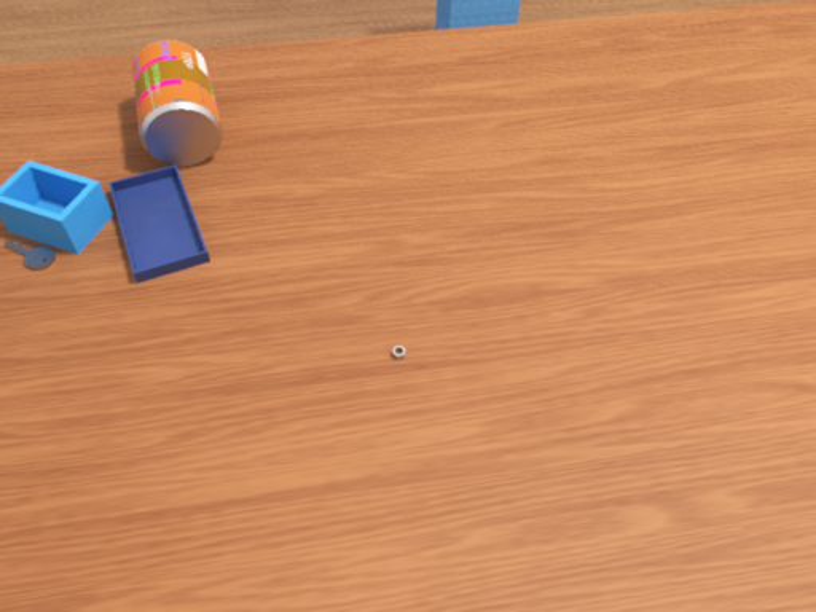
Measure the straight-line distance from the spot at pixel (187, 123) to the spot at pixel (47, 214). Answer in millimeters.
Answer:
147
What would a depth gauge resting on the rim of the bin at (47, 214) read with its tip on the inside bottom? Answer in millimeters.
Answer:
35
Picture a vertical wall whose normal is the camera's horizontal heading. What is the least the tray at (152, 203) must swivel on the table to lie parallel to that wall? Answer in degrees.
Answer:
66
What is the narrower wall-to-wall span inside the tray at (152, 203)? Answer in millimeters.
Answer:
59
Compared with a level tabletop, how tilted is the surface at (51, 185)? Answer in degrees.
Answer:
90
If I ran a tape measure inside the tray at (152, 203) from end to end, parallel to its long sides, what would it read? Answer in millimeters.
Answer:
116
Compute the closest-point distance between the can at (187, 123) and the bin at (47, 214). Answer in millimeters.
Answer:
61
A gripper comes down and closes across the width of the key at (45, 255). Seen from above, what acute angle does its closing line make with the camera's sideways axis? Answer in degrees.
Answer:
63
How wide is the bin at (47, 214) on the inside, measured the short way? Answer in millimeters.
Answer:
39
